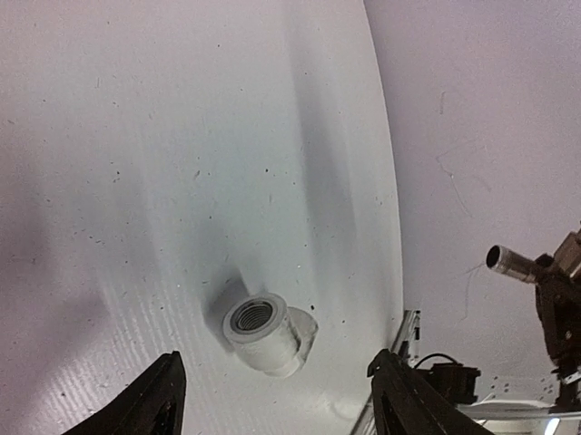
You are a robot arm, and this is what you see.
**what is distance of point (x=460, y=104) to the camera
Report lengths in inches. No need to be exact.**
20

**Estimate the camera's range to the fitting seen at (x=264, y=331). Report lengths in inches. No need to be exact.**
6

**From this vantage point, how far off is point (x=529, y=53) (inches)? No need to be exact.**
16

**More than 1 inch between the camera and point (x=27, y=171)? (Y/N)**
Y

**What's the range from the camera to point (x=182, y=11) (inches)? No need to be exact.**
6

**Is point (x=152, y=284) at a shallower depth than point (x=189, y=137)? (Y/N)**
Y

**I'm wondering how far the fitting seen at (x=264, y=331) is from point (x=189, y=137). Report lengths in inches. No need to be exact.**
4

